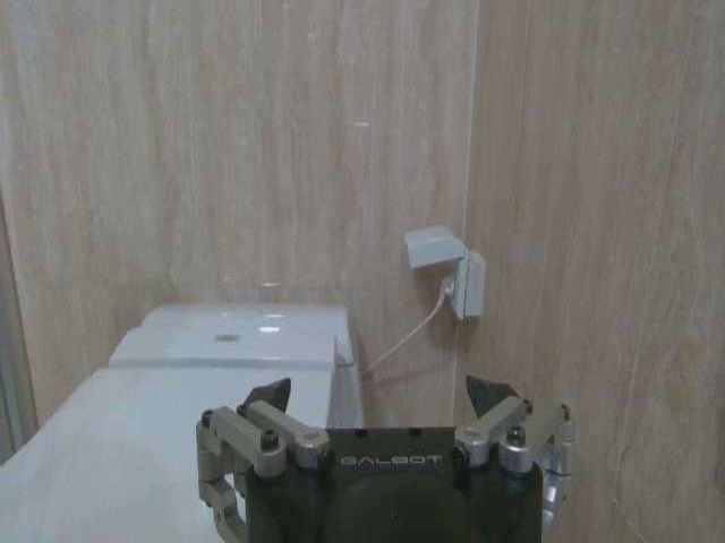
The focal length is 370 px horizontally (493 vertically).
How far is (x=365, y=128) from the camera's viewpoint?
2.710 ft

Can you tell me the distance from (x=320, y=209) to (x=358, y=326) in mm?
231

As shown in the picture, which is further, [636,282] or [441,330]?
[441,330]

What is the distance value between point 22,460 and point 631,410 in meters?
0.74

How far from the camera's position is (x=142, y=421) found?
523 mm

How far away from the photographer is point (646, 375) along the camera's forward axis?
1.142 feet

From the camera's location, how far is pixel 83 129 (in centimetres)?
81.9

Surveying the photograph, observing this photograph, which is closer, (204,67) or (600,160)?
(600,160)

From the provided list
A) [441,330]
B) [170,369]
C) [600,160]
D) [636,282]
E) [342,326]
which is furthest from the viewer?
[441,330]

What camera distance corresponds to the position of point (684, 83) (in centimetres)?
31.9

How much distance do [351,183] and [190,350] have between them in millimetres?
430

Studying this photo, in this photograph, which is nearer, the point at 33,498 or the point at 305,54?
the point at 33,498

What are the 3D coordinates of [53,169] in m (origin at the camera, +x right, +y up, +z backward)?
(-0.709, 0.185, -0.833)

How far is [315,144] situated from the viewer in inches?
32.65

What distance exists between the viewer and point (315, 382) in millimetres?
570

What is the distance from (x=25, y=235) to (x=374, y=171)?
2.698 ft

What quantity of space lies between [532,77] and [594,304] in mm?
297

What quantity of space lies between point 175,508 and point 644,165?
1.929 ft

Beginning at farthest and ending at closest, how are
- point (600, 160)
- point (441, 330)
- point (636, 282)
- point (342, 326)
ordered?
point (441, 330)
point (342, 326)
point (600, 160)
point (636, 282)

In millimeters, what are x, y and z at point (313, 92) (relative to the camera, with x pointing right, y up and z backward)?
(-116, 306, -809)

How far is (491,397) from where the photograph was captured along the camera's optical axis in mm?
174

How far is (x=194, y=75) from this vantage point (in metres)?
0.80

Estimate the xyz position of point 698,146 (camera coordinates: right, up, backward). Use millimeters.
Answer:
(275, 81, -304)
